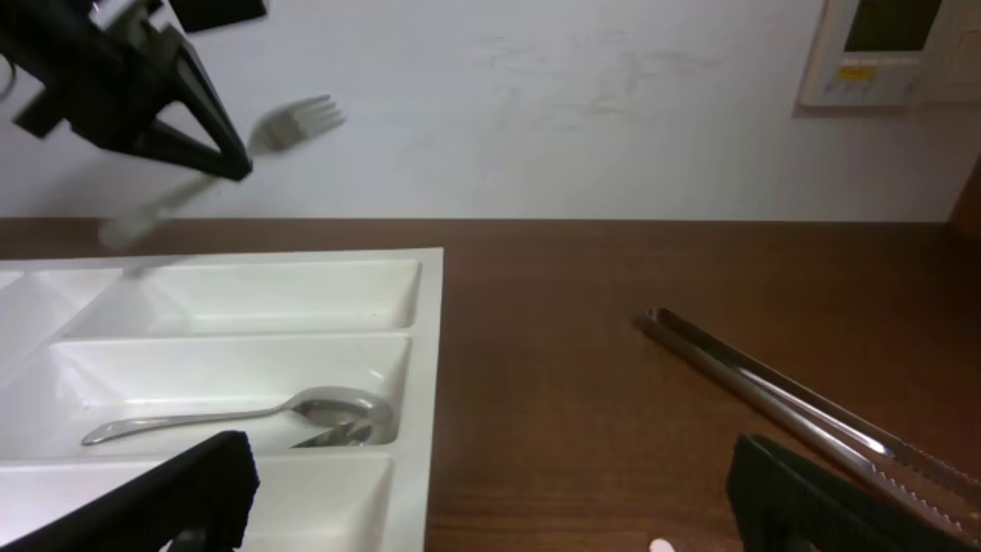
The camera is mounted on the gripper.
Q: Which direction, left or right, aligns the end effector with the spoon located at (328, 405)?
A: Left.
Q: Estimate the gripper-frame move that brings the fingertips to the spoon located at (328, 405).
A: 106 mm to the left / 145 mm down / 191 mm forward.
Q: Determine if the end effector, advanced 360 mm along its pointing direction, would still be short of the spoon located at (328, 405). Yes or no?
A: No.
